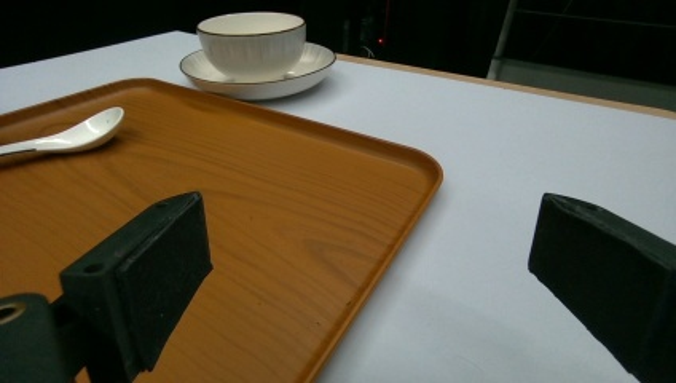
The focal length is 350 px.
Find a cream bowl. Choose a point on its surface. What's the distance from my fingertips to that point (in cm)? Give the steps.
Where the fingertips would meet: pixel (364, 217), depth ≈ 11.2 cm
Cream bowl: pixel (252, 42), depth ≈ 32.9 cm
Forward = object depth - fingertip depth = 32.9 - 11.2 = 21.7 cm
Right of the fingertips ≈ -8.9 cm
Down from the fingertips ≈ -15.2 cm
Distance = sqrt(forward^2 + right^2 + down^2) = sqrt(21.7^2 + (-8.9)^2 + (-15.2)^2) = 27.9 cm
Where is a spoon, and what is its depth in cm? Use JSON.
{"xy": [93, 131], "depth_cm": 29.1}
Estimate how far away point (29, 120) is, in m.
0.328
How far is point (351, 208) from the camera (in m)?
0.225
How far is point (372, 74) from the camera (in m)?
0.439
